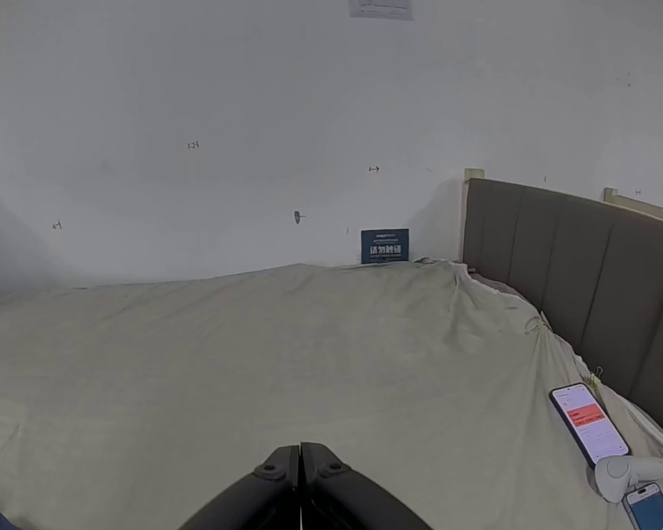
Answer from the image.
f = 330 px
What's the camera depth reading for the point at <124, 284>?
Answer:
Roughly 113.2 cm.
The point at <433, 140> — depth?
Answer:
Roughly 111.3 cm.
For this photo, is the point at <215, 526> or the point at <351, 248> closer to the camera?
Answer:
The point at <215, 526>.
Work out how far the point at <198, 346> is from the camera's viewpoint.
Answer:
Roughly 64.4 cm.
The point at <365, 190>: less than 200 cm from camera? Yes or no?
Answer:
Yes.
